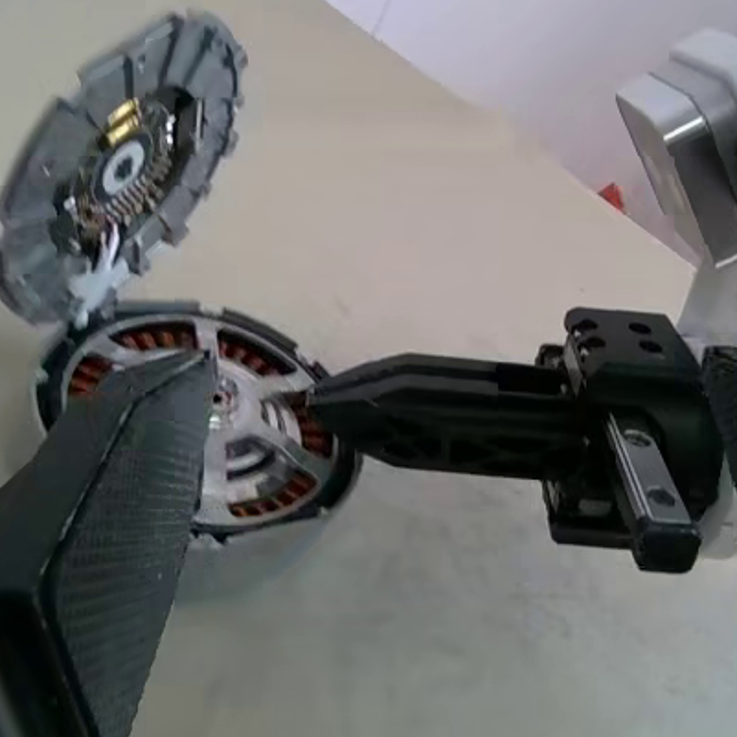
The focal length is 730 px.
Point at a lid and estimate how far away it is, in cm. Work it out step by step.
Pixel: (113, 170)
Edges: (31, 322), (201, 13)
Size in the image = sqrt((201 - 31)^2 + (322 - 13)^2) = 353 px
True size ≈ 8.8 cm
Distance from the camera = focal length * true size / size in the image = 730 * 8.8 / 353 = 18.2 cm
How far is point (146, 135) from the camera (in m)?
0.184
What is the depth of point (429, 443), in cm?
18.7
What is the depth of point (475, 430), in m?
0.183
